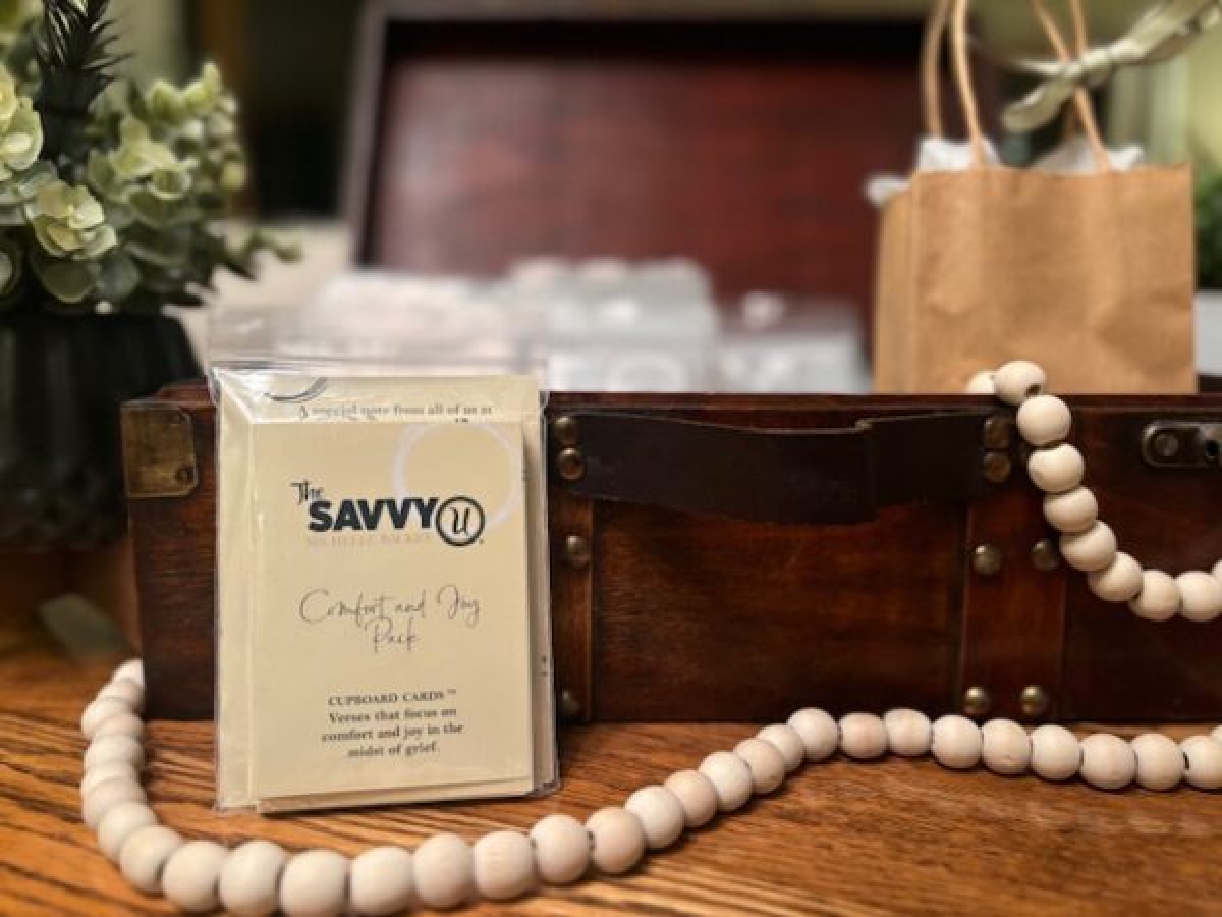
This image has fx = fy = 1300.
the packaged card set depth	0.345 m
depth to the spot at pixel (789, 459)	0.348 m
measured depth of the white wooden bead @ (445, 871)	0.310 m
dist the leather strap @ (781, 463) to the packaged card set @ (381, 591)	0.112 m
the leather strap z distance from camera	0.349 m
